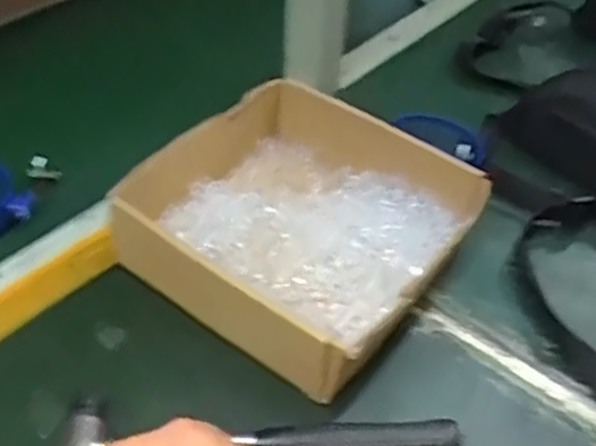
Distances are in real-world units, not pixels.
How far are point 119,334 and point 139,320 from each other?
18 mm

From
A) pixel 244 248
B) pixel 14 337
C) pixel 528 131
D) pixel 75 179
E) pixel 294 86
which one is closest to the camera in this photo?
pixel 14 337

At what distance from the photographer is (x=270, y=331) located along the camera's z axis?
43.6 cm

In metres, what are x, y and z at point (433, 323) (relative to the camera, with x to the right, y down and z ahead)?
(0.098, 0.072, 0.510)

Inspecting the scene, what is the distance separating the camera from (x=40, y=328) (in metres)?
0.473

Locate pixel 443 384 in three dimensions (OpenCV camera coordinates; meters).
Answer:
(0.098, 0.109, 0.475)

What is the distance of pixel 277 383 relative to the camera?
0.471 m

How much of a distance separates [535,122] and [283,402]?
0.350 meters

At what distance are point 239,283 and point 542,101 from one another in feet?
1.171

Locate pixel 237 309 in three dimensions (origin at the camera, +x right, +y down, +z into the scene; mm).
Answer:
(-38, 55, 444)

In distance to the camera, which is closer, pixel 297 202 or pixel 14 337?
pixel 14 337

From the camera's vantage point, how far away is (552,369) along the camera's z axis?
488mm

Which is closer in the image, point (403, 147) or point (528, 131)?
point (403, 147)

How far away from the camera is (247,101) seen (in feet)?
1.881

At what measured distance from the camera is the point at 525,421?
17.93 inches

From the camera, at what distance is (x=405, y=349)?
1.624 feet

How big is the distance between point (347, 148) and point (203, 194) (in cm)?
12.8

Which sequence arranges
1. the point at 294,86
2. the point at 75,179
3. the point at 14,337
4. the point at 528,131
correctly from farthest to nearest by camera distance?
1. the point at 75,179
2. the point at 528,131
3. the point at 294,86
4. the point at 14,337

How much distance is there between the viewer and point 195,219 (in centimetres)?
53.4

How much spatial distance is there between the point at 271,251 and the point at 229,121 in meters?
0.121

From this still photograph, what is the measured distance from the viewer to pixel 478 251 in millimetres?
563

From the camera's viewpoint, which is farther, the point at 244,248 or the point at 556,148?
the point at 556,148

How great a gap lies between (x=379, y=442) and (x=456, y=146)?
1.027 ft
